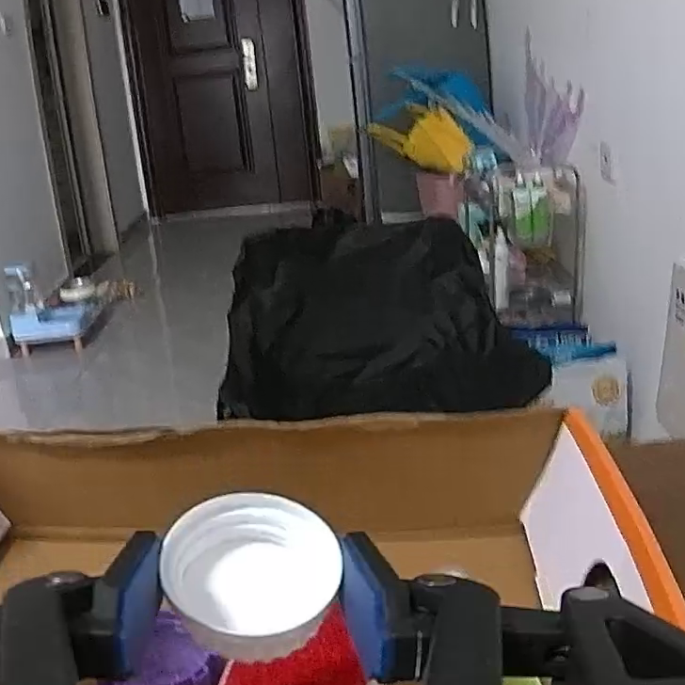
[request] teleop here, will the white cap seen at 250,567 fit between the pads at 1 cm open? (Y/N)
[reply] N
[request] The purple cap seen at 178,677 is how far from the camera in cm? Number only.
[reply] 25.1
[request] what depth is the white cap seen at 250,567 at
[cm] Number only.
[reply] 12.7
